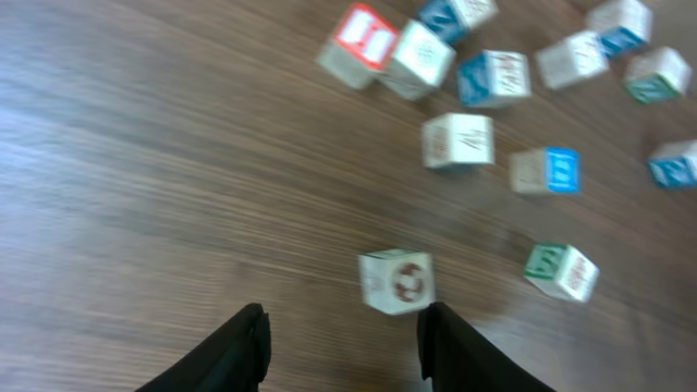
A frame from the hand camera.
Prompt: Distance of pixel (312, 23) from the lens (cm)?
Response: 21.5 centimeters

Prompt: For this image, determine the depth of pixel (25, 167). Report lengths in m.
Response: 0.159 meters

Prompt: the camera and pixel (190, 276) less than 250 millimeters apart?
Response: yes

